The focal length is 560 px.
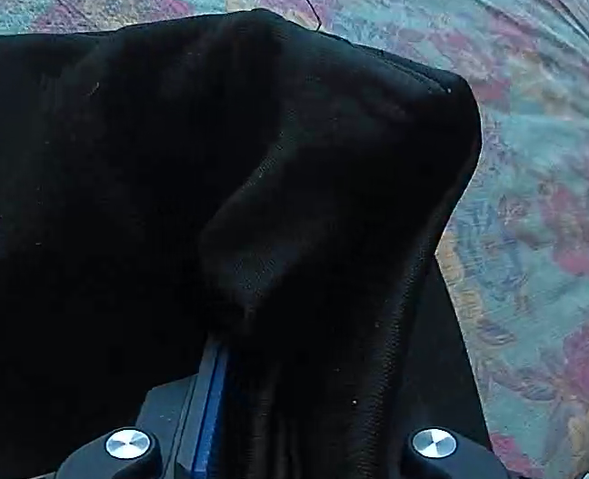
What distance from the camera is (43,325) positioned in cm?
13.2

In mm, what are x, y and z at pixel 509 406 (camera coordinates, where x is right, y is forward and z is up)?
(98, 233, -77)

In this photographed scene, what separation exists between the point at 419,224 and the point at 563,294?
0.21m

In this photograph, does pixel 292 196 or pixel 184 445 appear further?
pixel 292 196

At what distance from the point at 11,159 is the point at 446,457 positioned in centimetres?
12.7

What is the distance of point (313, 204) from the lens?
11.9 centimetres

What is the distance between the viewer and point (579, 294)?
11.72 inches

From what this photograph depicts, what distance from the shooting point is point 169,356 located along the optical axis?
0.461 feet

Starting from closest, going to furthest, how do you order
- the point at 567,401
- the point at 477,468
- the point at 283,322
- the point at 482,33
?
the point at 477,468 → the point at 283,322 → the point at 567,401 → the point at 482,33

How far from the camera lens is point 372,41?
0.28 metres

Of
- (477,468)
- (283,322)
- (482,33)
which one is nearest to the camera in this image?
(477,468)

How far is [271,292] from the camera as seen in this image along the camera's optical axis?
11.5cm

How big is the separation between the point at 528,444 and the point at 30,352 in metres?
0.21

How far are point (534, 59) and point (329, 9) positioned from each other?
20.6cm

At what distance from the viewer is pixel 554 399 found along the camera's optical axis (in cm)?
25.2

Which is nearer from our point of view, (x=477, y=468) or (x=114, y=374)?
(x=477, y=468)

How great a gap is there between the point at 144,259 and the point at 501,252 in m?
0.20

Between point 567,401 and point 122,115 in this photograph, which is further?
point 567,401

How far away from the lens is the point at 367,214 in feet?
0.40

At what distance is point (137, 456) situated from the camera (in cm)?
7.8

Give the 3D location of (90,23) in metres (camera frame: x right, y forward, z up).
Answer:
(-0.079, 0.193, 0.083)

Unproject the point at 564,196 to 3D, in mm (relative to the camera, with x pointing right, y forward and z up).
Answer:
(173, 328, 25)

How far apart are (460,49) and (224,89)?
0.24m
